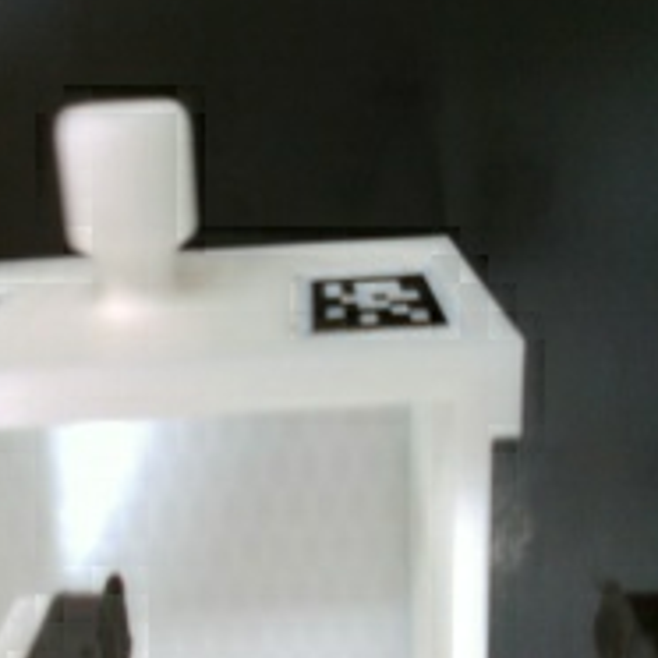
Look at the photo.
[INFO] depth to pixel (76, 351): 78 mm
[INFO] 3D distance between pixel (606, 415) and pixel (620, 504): 14 mm
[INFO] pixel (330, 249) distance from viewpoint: 113 mm
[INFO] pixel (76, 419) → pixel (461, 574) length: 56 mm
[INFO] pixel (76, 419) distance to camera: 75 mm
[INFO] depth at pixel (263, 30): 107 mm
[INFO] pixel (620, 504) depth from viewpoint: 129 mm
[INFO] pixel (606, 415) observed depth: 125 mm
